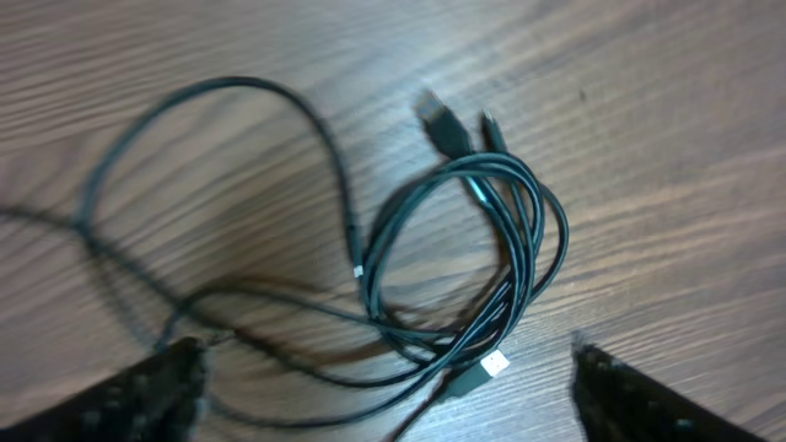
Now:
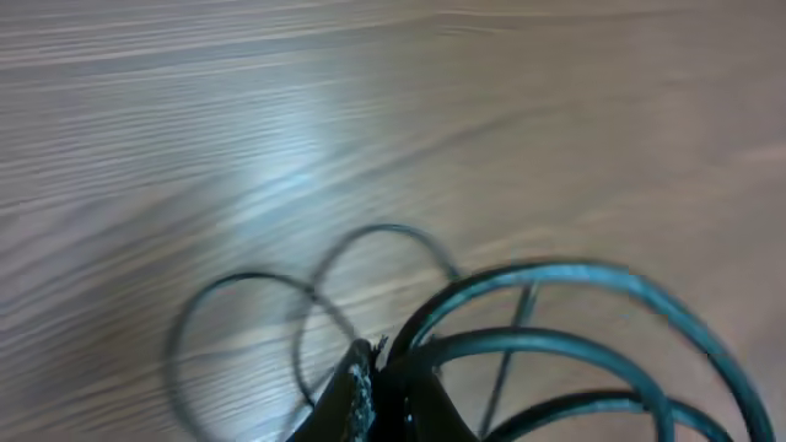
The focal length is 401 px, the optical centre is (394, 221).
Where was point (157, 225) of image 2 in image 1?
[306, 122]
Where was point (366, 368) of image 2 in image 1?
on the gripper
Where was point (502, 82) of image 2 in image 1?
out of view
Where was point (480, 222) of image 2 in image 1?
[761, 113]
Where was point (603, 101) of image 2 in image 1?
out of view
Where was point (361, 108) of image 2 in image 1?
out of view
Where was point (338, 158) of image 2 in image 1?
[539, 18]
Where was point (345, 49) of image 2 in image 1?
out of view
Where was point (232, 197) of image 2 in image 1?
[395, 81]
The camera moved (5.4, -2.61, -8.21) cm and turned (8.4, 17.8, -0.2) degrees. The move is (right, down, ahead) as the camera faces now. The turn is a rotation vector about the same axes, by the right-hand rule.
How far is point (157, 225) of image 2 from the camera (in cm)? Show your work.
Match in image 1: (306, 122)
Lens distortion: small
Corrected for the turn = (306, 122) rotated by (-8.4, -17.8, 0.2) degrees = (166, 174)
Shift in y = 174 - 225 = -51 px
Pixels from centre = 174 - 221 = -47 px
Depth = (focal length × move down - pixels from centre × move ahead) / shift = (401 × (-2.61) - (-47) × (-8.21)) / (-51) = (-1046.61 - 385.87) / (-51) = -1432.48 / (-51) = 28.1 cm
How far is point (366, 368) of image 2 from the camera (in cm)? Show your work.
Match in image 1: it moves with the camera, so can't triangulate
Depth ≈ 8.1 cm
